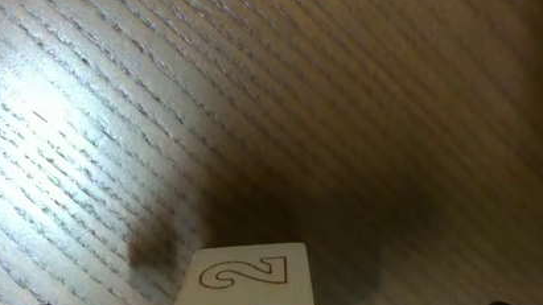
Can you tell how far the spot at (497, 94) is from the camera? ~10.1 centimetres
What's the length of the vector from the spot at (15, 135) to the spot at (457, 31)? ~10.8 centimetres
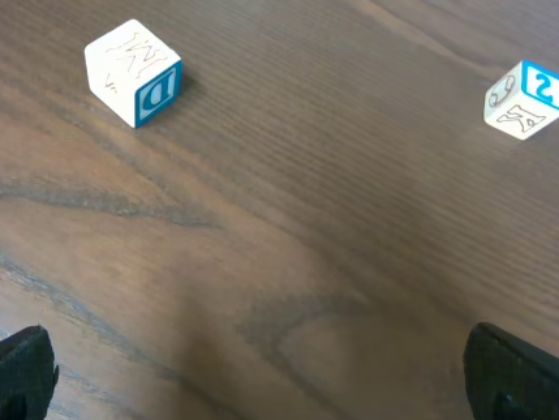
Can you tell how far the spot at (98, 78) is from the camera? ~18.4 centimetres
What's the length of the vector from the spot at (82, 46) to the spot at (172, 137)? ~6.8 centimetres
